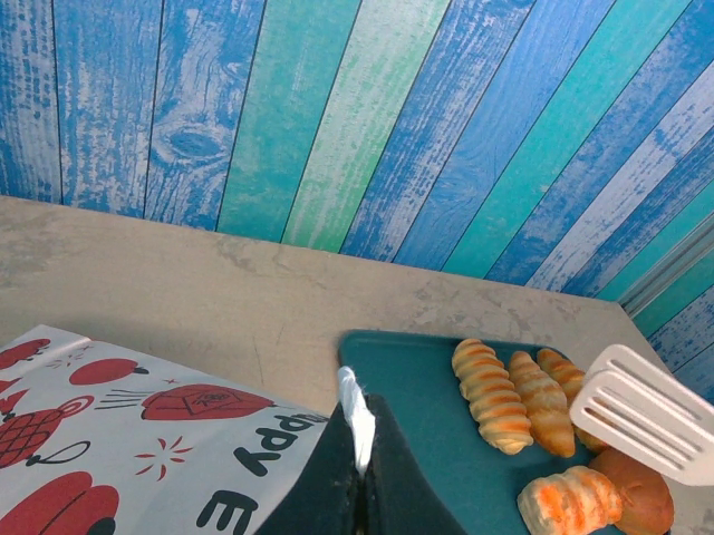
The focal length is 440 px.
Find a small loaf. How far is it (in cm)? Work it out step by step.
Location: (497, 407)
Edge pixels: (465, 340), (517, 453)
Size in pixels = √((517 - 465)² + (453 - 340)²) = 124 px
Real size ≈ 14.5 cm
Depth = focal length · real size / size in pixels = 440 · 14.5 / 124 = 51.5 cm
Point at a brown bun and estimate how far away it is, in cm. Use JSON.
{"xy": [648, 506], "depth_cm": 46.6}
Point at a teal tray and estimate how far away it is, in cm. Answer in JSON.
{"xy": [403, 367], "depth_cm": 53.9}
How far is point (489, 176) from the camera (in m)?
0.65
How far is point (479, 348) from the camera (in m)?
0.56
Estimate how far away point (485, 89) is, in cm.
55.4
